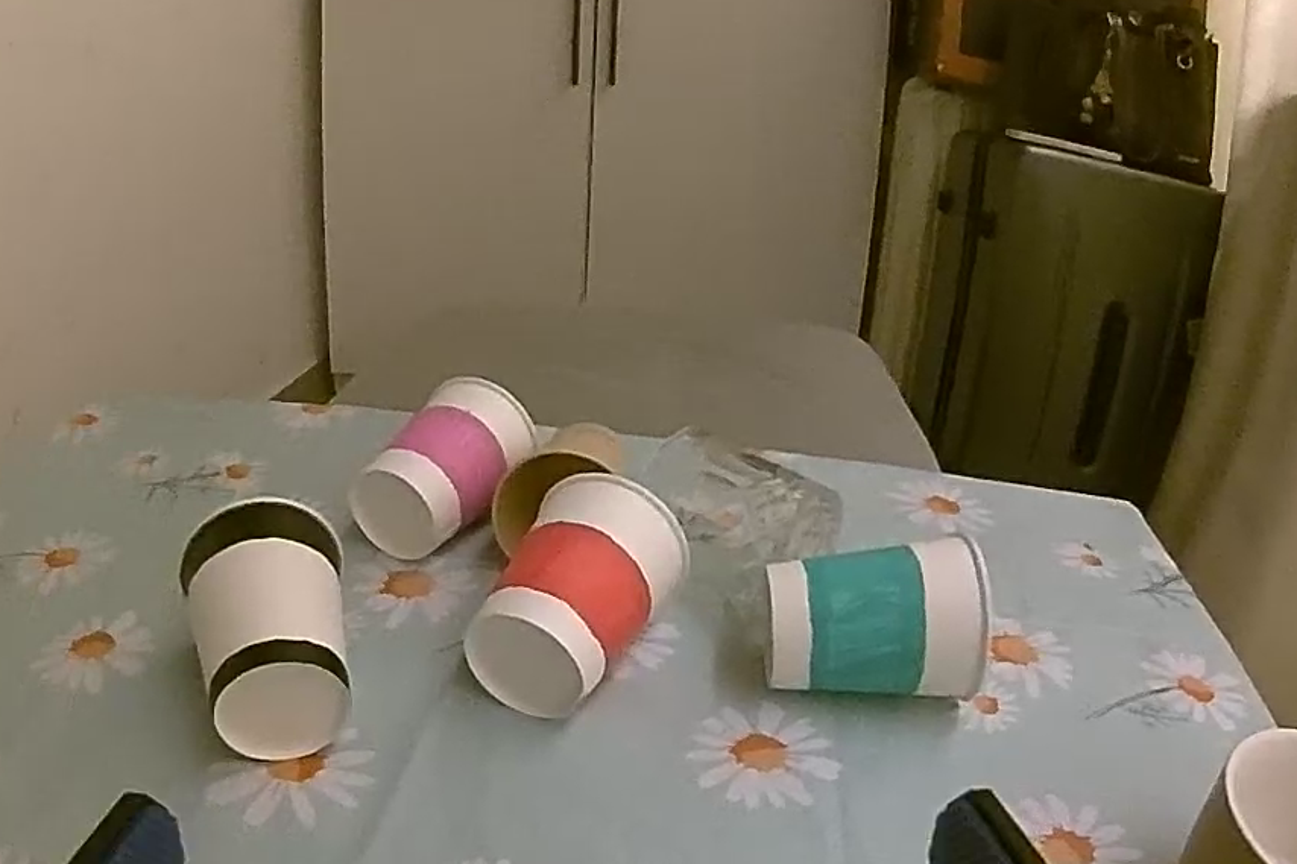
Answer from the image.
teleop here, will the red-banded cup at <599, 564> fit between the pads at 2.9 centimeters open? no
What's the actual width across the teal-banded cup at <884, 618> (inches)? It measures about 2.4 inches.
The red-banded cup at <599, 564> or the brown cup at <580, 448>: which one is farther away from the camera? The brown cup, I'd say.
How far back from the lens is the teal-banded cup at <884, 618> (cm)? I'd estimate 35.8 centimeters.
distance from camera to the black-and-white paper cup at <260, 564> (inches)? Maybe 14.1 inches.
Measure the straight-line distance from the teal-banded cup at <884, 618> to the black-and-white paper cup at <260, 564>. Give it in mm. ~250 millimeters
